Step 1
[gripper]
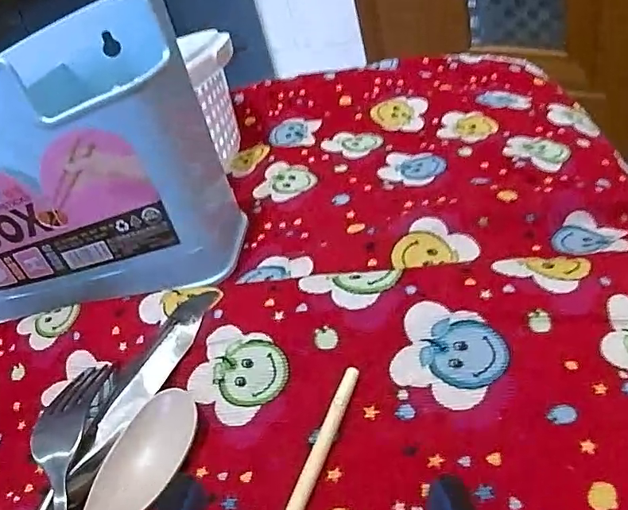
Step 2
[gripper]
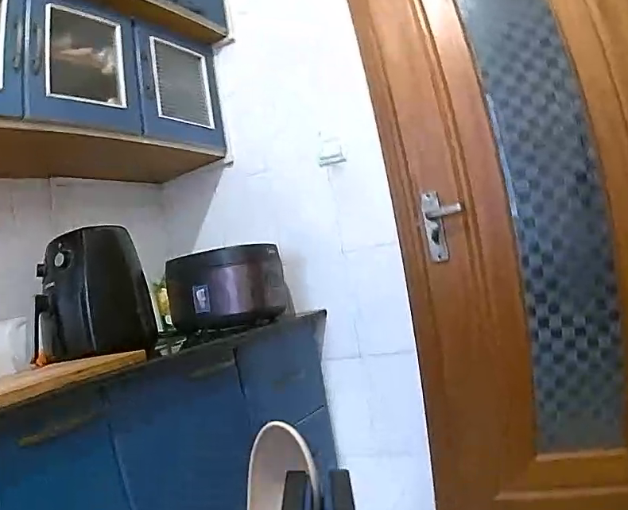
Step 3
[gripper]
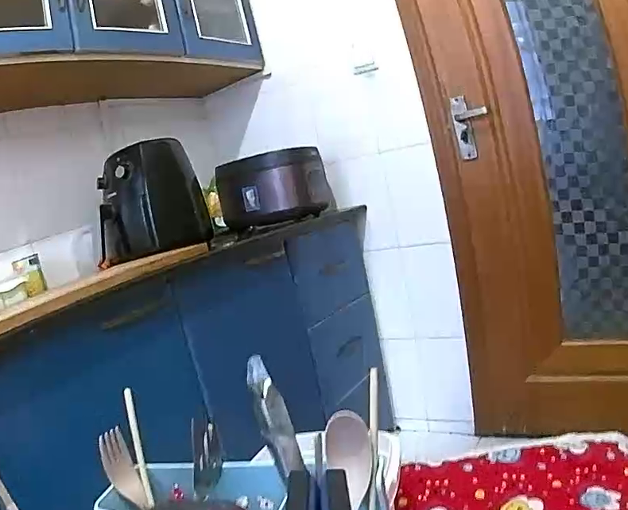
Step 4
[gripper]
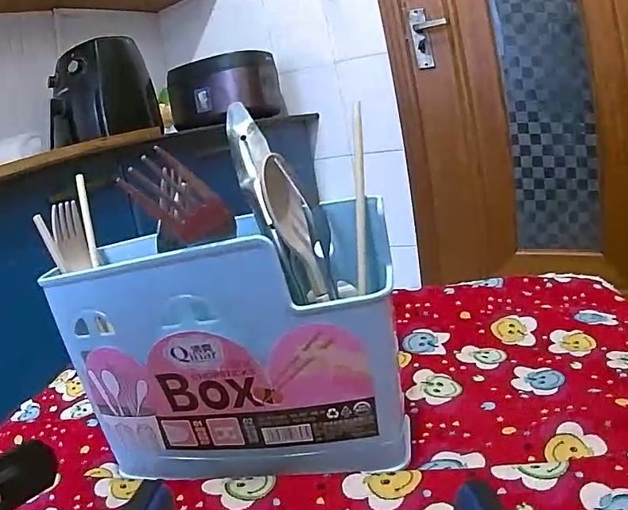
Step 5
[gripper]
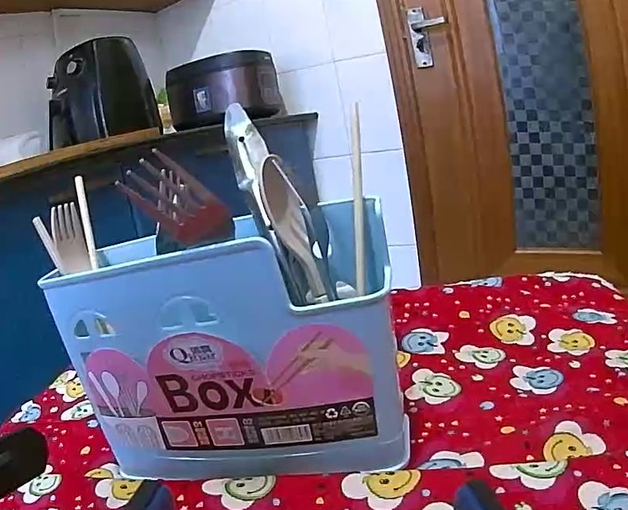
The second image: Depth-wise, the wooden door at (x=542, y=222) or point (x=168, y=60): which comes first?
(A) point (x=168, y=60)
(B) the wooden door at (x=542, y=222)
(B) the wooden door at (x=542, y=222)
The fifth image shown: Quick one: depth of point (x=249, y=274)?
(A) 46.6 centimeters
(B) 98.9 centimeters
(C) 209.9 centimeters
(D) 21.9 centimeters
(D) 21.9 centimeters
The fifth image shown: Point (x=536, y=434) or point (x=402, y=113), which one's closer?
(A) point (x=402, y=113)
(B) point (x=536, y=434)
(B) point (x=536, y=434)
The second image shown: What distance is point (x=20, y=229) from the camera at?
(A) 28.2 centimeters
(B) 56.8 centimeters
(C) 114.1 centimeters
(C) 114.1 centimeters
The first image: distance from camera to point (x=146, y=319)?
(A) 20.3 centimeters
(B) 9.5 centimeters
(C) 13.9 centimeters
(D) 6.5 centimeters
(A) 20.3 centimeters
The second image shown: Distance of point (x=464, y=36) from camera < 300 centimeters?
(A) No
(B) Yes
(B) Yes
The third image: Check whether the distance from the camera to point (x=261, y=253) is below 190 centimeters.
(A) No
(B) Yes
(B) Yes
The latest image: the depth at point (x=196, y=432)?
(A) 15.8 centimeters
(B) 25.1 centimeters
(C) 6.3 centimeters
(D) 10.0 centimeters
(B) 25.1 centimeters
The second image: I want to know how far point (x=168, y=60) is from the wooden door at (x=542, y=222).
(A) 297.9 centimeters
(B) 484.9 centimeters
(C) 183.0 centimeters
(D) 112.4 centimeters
(D) 112.4 centimeters
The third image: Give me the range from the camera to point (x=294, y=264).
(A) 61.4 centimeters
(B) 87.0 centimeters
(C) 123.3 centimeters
(C) 123.3 centimeters
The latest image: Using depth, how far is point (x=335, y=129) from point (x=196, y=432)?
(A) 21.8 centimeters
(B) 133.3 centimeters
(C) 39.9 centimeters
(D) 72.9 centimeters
(B) 133.3 centimeters
